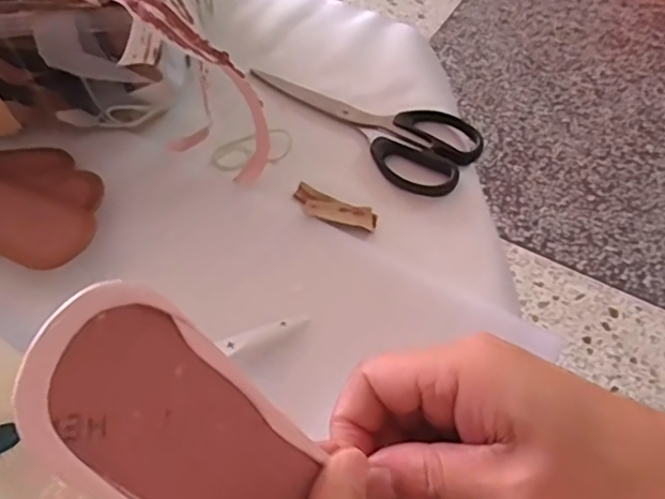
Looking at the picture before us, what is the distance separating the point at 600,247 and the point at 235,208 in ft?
3.282

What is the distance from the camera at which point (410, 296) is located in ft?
1.232

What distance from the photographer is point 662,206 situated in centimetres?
126.7

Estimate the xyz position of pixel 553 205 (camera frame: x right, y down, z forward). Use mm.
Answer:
(462, -93, 1281)

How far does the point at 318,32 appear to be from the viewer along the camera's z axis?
0.546 meters

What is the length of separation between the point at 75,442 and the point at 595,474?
166 mm

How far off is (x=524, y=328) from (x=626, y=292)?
3.025ft

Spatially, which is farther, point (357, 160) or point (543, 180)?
point (543, 180)

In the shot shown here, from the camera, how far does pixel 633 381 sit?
106.7 centimetres

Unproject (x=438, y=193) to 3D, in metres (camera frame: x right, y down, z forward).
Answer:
(0.075, -0.040, 0.430)

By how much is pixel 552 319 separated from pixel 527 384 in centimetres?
98.6

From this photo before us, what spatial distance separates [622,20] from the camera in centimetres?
158.4

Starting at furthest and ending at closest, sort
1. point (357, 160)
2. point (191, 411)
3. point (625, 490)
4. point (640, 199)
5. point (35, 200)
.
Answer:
point (640, 199) → point (357, 160) → point (35, 200) → point (625, 490) → point (191, 411)

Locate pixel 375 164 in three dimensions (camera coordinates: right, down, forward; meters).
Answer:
(0.031, -0.062, 0.448)

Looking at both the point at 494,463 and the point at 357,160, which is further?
the point at 357,160

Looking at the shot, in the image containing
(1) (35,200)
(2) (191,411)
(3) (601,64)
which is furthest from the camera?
(3) (601,64)

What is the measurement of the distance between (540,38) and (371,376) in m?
1.542

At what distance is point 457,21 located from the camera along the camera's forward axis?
5.272ft

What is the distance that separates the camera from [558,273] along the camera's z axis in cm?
119.3

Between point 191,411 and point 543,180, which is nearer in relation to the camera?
point 191,411

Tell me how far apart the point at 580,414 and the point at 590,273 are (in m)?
1.053

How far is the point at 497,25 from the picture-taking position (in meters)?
1.607

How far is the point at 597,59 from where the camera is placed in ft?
4.956
